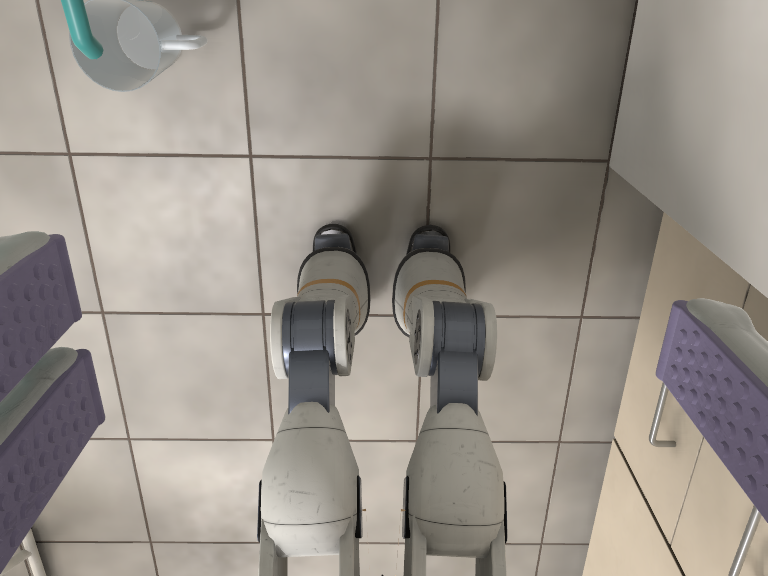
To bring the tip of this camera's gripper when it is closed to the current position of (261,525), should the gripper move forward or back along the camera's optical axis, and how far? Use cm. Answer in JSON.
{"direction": "forward", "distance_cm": 50.8}

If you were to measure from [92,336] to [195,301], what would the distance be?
8.62 inches

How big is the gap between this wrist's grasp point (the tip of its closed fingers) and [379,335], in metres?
1.075

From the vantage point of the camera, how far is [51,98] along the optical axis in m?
1.004

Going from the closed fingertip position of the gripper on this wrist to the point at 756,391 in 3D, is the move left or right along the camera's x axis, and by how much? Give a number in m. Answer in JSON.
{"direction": "right", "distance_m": 0.062}

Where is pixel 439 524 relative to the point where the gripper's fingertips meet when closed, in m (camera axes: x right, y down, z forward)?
(0.057, 0.225, 0.493)

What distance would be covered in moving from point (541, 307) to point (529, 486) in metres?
0.445

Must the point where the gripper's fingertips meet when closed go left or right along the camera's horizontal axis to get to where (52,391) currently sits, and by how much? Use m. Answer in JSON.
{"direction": "left", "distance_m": 0.061}

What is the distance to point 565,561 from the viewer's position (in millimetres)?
1483

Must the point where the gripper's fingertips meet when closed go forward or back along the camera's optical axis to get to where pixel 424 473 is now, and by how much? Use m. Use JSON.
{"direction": "forward", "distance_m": 0.516}

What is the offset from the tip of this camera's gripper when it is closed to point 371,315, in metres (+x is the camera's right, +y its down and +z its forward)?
(-0.022, 0.042, 1.053)

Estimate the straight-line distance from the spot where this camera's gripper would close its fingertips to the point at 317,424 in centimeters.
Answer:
56.0

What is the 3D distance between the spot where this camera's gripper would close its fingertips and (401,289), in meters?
0.877

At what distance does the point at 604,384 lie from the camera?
1.258m

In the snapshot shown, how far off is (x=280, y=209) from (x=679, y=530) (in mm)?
804

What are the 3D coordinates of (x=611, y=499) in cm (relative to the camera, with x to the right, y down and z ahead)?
(43.1, 40.1, 119.3)

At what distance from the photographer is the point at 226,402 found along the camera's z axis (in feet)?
4.171

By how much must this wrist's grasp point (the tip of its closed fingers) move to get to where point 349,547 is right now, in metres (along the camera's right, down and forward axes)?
(-0.033, 0.249, 0.495)

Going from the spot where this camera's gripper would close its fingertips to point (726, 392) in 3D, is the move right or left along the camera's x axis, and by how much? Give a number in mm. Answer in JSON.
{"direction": "right", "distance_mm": 61}

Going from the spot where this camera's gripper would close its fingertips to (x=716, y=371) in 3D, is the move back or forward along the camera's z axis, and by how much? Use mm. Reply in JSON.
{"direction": "back", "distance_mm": 19}
